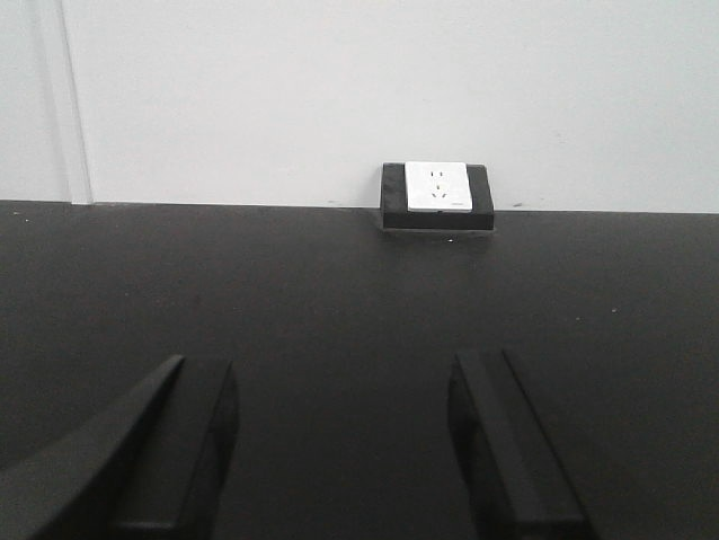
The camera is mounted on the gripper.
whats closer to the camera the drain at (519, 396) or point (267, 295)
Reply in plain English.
I don't see a drain.

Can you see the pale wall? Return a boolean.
true

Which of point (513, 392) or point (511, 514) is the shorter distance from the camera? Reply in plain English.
That's point (511, 514).

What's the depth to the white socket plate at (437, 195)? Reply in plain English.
Looks like 29.0 inches.

